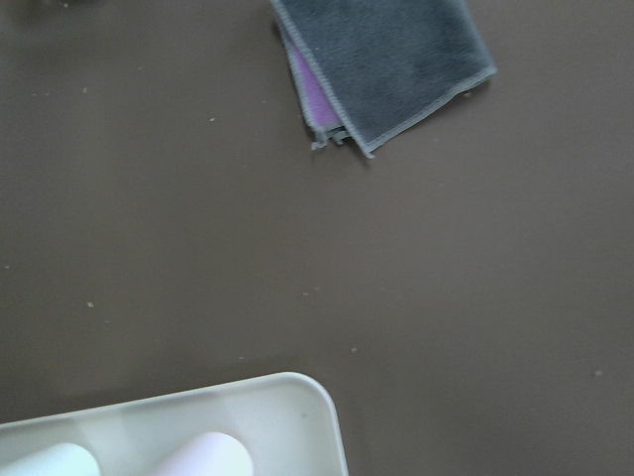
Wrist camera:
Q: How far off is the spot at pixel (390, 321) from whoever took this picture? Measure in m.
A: About 0.331 m.
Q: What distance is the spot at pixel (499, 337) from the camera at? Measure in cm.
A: About 32.1 cm.
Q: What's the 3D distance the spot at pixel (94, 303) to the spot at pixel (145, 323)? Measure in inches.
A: About 1.8 in.
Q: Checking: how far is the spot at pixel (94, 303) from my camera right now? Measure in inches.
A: About 14.1 in.
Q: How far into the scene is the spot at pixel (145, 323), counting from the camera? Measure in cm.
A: About 35.4 cm.
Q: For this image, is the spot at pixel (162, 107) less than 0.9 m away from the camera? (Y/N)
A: Y.
